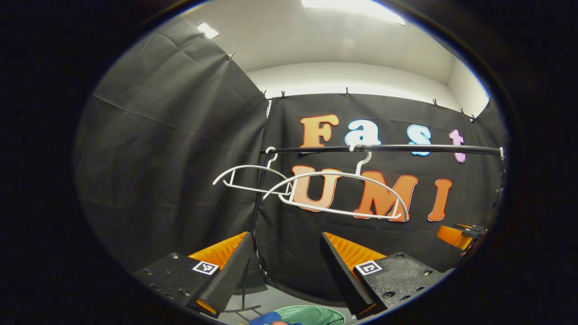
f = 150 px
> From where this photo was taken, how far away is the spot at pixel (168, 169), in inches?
I'd say 17.2 in.
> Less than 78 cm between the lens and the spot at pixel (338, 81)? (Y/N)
N
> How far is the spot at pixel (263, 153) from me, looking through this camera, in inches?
It's about 22.5 in away.
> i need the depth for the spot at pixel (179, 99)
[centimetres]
That's 42.2 cm.
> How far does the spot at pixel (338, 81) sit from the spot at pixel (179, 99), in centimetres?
It comes to 193.2 cm.
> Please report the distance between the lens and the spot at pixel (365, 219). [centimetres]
66.1 cm or so.
